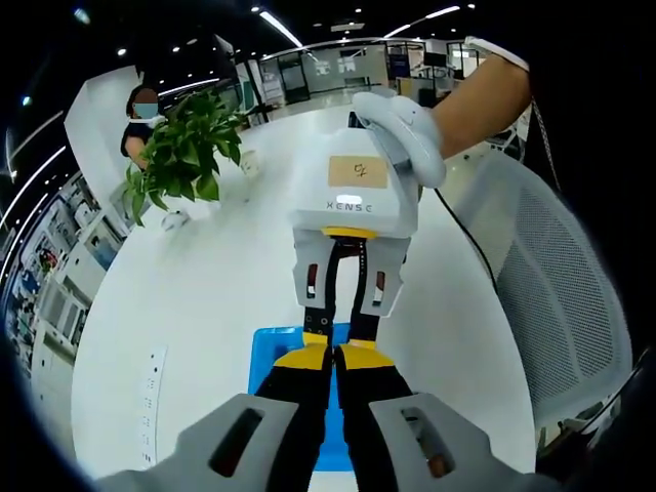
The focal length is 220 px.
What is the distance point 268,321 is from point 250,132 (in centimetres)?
142.5

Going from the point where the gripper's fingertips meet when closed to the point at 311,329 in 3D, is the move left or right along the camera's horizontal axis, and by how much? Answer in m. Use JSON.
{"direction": "left", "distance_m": 0.021}

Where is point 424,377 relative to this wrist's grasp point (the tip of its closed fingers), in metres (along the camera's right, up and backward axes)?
(0.107, -0.100, -0.094)

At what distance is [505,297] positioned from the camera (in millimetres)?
279

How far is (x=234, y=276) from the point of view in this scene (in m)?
0.379

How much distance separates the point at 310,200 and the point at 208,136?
488mm

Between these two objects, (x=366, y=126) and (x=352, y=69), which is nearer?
(x=366, y=126)

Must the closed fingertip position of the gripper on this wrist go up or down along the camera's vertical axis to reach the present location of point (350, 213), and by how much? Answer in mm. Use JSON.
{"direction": "up", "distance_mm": 73}

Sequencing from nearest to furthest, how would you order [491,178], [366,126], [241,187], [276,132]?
[366,126]
[491,178]
[241,187]
[276,132]

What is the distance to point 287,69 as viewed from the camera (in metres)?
4.135

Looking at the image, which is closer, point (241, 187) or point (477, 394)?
point (477, 394)

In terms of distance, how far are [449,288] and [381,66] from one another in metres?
5.960

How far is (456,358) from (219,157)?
1254 mm

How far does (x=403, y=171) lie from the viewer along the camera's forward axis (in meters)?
0.105

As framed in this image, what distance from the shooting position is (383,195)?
91 millimetres

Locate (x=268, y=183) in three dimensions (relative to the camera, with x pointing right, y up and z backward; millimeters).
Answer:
(-196, 189, -614)

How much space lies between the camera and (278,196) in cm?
54.7

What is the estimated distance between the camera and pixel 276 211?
1.642 ft

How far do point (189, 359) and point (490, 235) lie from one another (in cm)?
57.6

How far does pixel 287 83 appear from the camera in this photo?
4447mm

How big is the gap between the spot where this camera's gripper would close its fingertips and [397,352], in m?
0.166

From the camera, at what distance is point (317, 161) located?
9.5cm

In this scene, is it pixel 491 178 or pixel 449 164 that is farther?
pixel 449 164

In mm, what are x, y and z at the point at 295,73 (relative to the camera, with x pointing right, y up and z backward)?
(-968, 4494, -4235)

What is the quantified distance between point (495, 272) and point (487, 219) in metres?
0.099

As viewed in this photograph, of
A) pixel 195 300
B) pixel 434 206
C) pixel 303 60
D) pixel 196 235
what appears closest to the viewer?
pixel 195 300

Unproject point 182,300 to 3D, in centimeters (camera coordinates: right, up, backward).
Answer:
(-30.7, -11.1, -35.6)
